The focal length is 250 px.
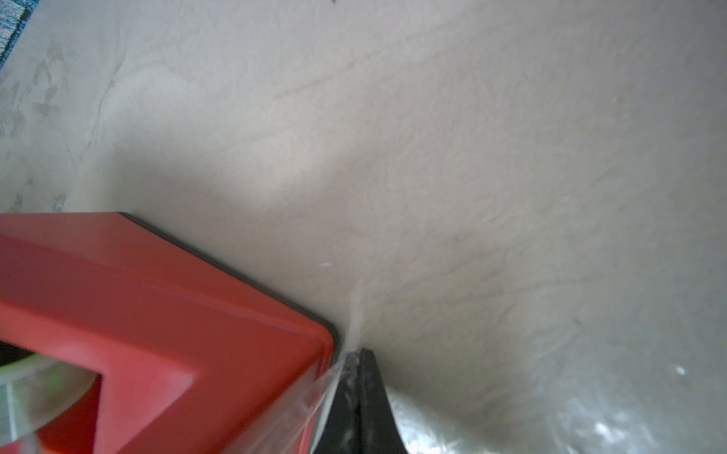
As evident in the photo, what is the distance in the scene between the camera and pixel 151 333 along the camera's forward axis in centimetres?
7.4

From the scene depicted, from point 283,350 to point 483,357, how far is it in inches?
2.45

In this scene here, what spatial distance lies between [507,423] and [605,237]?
0.186 ft

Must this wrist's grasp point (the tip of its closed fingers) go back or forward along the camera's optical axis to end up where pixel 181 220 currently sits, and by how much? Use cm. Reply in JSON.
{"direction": "forward", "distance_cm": 2.8}

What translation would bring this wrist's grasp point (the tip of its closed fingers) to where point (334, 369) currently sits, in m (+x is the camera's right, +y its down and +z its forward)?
(-0.010, 0.000, 0.000)

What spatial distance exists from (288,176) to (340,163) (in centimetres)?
2.3

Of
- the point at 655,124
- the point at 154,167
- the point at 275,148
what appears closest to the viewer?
the point at 655,124

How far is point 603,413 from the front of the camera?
6.8 centimetres

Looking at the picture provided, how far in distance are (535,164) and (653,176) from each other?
25mm

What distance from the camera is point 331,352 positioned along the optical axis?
3.60 inches

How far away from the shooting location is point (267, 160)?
0.10 m

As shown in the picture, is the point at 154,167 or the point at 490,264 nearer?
the point at 490,264

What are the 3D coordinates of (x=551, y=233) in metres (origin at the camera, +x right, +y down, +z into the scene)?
(0.053, 0.002, 0.071)

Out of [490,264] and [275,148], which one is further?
[275,148]

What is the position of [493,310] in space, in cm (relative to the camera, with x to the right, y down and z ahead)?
(4.0, 2.4, 7.6)

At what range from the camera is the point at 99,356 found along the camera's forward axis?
0.230 feet

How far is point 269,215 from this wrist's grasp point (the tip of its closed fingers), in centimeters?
6.6

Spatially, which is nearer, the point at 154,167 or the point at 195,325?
the point at 195,325

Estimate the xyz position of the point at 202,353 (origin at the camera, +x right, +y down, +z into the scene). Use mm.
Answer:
(-45, 34, 73)

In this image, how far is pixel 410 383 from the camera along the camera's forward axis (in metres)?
0.09

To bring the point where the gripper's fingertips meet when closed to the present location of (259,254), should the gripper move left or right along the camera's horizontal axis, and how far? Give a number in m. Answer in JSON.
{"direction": "left", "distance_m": 0.043}

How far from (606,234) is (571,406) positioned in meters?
0.04

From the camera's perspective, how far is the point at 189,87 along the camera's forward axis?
0.385ft

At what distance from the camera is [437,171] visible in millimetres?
81

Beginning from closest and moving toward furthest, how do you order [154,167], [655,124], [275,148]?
[655,124] < [275,148] < [154,167]

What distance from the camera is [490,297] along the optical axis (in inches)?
3.00
